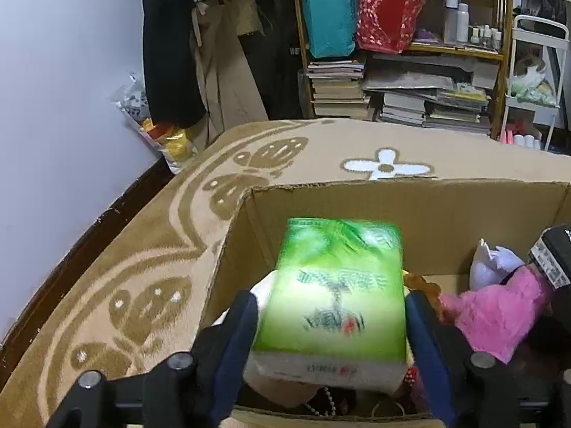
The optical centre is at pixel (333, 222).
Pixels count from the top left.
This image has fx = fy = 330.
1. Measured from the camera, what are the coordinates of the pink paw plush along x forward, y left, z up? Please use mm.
(150, -87, -55)
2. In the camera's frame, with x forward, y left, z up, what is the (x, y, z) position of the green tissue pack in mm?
(95, -1, -32)
